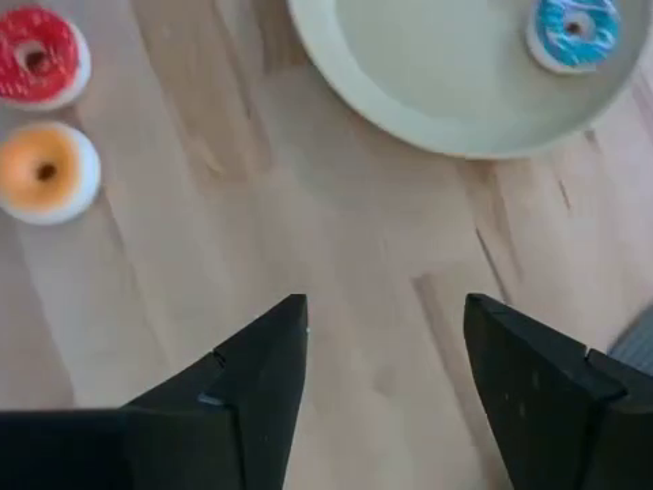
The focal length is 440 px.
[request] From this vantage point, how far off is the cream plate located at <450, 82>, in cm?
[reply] roughly 24.0cm
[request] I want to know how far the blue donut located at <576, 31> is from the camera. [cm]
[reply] roughly 23.1cm
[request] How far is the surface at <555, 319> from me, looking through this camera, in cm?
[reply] roughly 23.5cm
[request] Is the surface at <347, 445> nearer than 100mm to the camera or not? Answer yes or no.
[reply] no
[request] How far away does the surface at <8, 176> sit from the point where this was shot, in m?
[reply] roughly 0.213m
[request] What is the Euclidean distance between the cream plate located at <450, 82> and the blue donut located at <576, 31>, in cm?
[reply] roughly 7.3cm
